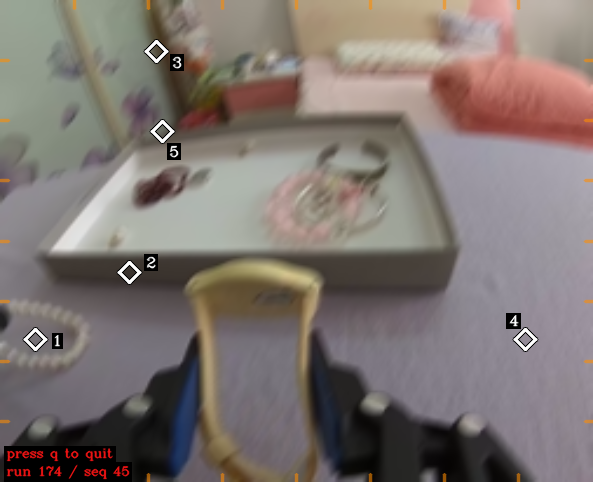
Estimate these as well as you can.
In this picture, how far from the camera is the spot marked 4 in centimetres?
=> around 15.5 cm
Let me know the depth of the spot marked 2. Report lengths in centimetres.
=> around 21.4 cm
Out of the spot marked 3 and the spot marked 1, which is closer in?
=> the spot marked 1
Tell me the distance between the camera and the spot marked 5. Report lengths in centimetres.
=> around 188.2 cm
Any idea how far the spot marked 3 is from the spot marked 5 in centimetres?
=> around 57.5 cm
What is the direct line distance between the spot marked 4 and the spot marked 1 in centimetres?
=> around 34.5 cm
